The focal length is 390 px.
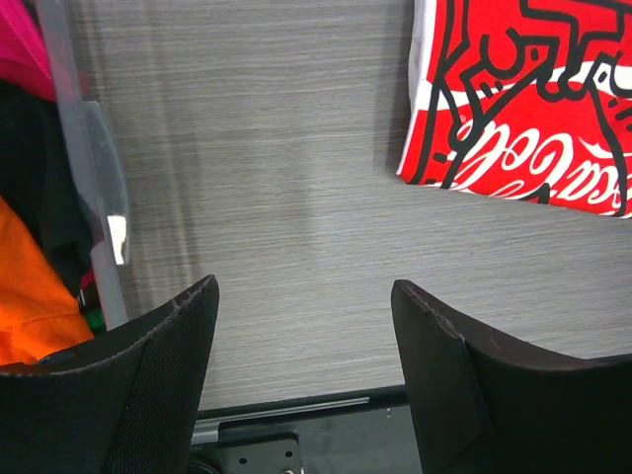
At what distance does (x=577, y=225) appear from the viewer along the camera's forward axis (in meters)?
0.350

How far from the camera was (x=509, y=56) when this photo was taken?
0.959 feet

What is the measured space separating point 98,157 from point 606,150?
1.218 ft

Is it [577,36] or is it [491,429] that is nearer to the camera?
[491,429]

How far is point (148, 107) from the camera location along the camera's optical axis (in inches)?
11.36

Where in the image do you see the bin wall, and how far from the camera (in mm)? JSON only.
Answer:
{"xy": [90, 168], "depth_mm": 207}

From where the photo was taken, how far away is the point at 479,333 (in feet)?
0.299

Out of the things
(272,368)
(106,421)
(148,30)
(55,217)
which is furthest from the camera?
(272,368)

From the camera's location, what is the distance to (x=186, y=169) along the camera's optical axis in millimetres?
299

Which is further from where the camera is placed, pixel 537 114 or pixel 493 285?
pixel 493 285

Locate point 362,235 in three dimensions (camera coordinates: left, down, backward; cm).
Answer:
(-3.8, -0.3, -32.5)

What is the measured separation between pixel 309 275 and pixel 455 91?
0.594 feet

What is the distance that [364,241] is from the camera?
0.326m

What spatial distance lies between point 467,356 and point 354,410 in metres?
0.298

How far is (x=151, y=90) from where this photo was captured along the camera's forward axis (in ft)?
0.942

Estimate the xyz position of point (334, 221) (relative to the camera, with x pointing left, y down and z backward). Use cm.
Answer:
(-1.4, -1.4, -32.0)

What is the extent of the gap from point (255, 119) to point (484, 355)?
265mm

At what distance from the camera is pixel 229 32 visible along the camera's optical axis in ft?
0.945
